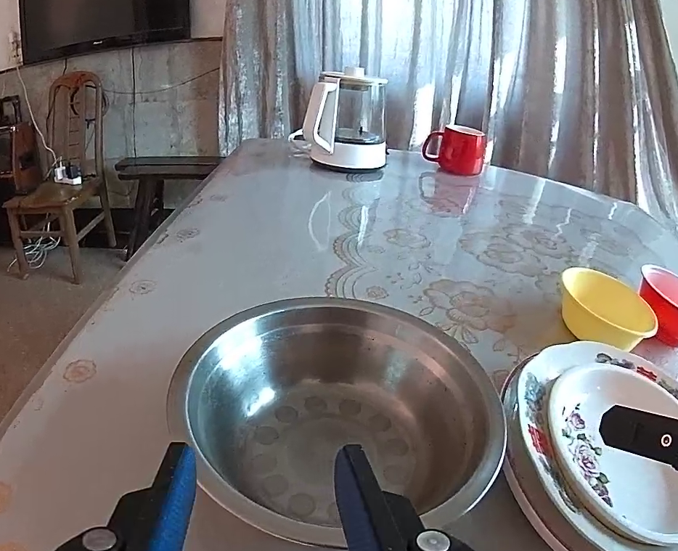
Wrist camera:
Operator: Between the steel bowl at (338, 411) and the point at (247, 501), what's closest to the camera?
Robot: point at (247, 501)
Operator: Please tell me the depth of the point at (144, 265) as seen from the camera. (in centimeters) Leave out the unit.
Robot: 42.0
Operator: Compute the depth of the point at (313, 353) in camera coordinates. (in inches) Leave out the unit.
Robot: 11.4
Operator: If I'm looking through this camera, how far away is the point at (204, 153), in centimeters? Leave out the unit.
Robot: 207.8
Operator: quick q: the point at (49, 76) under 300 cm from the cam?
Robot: yes
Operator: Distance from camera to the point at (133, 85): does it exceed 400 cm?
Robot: no
